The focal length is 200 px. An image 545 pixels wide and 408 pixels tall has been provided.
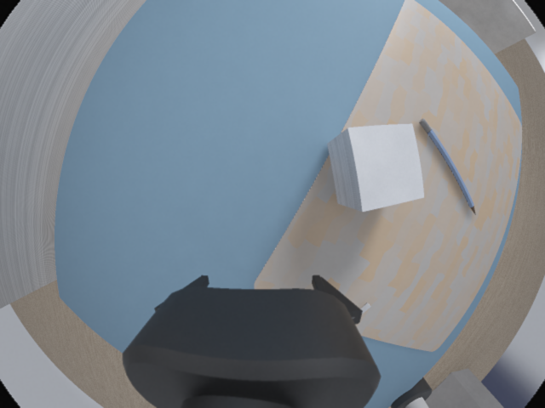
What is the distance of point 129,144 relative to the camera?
162mm

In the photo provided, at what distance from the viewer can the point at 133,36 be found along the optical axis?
147mm

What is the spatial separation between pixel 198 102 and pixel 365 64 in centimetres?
16.5

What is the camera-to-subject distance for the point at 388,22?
0.466ft

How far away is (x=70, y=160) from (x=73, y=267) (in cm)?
15.2

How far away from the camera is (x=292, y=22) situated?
0.147 m

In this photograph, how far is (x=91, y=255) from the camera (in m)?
0.176

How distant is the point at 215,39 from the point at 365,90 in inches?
6.18

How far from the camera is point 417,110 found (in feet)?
0.501

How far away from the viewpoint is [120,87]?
0.510 feet

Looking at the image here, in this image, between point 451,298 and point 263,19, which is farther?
point 451,298

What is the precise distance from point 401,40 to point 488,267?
34.1 cm

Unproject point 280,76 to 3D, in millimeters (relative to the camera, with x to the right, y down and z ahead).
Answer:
(7, -113, 155)

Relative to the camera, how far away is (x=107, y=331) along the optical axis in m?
0.190

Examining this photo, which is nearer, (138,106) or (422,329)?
(138,106)

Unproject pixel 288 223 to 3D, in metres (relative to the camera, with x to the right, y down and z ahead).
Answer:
(0.013, 0.017, 0.168)
